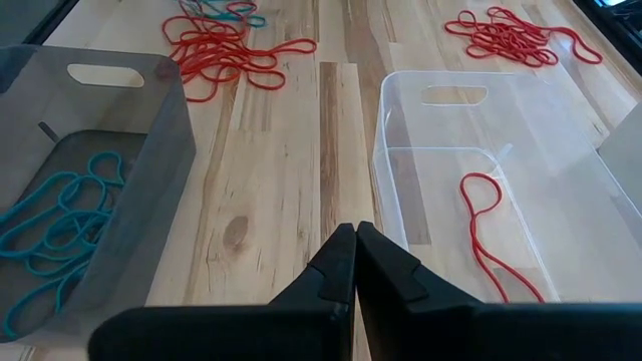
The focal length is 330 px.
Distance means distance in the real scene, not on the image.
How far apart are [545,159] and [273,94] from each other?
27.9cm

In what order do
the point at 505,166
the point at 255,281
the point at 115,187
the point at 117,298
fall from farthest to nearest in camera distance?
the point at 505,166, the point at 115,187, the point at 255,281, the point at 117,298

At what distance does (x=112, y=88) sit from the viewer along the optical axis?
0.26m

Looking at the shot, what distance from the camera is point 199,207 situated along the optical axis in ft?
0.85

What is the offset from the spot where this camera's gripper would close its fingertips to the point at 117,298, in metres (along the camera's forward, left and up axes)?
(0.072, 0.128, -0.047)

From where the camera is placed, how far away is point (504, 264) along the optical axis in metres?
0.25

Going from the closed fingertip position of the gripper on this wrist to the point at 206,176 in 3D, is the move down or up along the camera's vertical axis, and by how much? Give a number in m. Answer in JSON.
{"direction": "up", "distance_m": 0.022}

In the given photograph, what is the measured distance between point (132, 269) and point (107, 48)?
0.30 metres

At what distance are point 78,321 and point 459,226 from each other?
25.5 cm

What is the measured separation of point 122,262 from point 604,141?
1.371 ft

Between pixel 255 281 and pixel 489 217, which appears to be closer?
pixel 255 281

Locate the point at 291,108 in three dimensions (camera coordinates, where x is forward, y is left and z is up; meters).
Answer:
(0.332, 0.036, 0.074)

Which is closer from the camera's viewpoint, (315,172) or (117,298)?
(117,298)

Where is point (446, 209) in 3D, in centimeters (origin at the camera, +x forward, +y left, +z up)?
(27.5, -10.1, -2.3)

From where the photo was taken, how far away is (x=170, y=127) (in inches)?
8.88

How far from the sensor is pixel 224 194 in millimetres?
269

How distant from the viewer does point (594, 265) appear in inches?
10.02

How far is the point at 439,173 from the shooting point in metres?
0.30

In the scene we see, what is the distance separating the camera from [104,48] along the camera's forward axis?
14.46 inches

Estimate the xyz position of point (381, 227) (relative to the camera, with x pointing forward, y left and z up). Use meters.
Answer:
(0.262, -0.044, -0.037)

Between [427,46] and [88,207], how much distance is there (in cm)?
40.2

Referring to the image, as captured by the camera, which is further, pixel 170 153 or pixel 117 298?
pixel 170 153

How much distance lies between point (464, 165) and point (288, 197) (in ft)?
0.55

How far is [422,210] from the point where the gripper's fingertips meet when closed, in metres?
0.18

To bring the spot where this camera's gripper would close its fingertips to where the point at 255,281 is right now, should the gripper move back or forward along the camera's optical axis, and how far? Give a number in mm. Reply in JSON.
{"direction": "forward", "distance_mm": 121}

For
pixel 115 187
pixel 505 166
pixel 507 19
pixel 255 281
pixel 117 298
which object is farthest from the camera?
pixel 507 19

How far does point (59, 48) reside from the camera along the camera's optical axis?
0.781 feet
